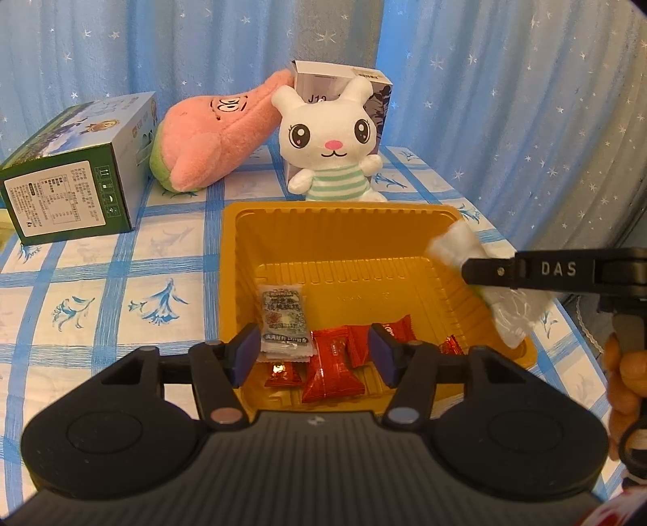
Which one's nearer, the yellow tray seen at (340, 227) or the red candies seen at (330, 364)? the red candies
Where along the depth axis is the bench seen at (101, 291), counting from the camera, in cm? about 27.0 centimetres
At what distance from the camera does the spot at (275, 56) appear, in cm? about 51.7 centimetres
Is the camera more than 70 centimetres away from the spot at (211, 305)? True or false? false
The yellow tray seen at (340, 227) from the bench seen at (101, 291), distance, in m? about 0.275 metres
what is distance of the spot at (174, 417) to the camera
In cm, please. about 5.5 centimetres
